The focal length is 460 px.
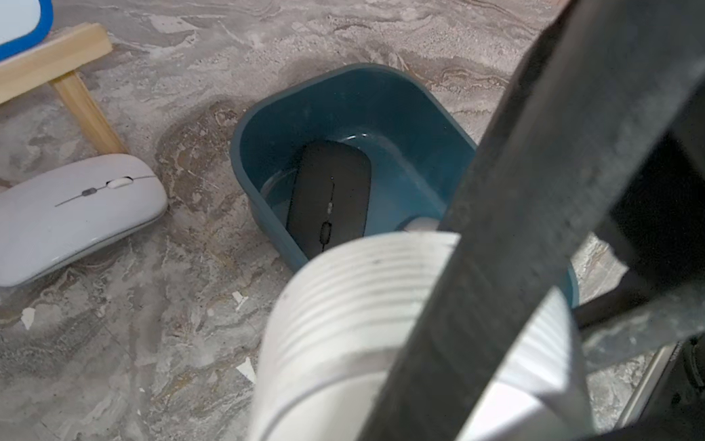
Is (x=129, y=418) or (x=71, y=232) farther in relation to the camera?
(x=71, y=232)

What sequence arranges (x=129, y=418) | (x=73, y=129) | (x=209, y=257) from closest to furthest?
(x=129, y=418), (x=209, y=257), (x=73, y=129)

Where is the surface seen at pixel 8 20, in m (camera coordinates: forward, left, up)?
(0.275, 0.173, 0.094)

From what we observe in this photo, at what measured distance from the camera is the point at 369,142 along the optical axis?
40.5cm

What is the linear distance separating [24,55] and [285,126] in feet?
0.464

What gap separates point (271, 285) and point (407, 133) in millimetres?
164

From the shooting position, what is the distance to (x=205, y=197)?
0.356 meters

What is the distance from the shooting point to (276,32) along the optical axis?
44.6cm

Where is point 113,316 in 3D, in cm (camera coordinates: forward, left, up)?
(30.7, 14.6, -5.8)

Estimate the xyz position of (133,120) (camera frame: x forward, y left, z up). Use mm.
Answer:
(378, 158, 67)

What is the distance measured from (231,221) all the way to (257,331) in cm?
8.1

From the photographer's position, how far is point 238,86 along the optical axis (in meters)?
0.409

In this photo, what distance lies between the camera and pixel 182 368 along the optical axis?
0.298 metres

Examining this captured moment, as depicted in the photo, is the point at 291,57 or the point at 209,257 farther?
the point at 291,57

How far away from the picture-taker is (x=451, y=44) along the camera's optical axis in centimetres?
48.6

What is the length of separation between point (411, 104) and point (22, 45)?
238mm

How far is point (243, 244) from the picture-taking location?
13.54 inches

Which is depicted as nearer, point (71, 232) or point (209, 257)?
point (71, 232)

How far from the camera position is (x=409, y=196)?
1.271 ft

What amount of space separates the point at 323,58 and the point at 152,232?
21.0 centimetres

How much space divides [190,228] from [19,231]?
91 millimetres

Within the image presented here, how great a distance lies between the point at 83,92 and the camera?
0.322 m

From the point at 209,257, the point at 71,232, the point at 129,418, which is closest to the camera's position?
the point at 129,418
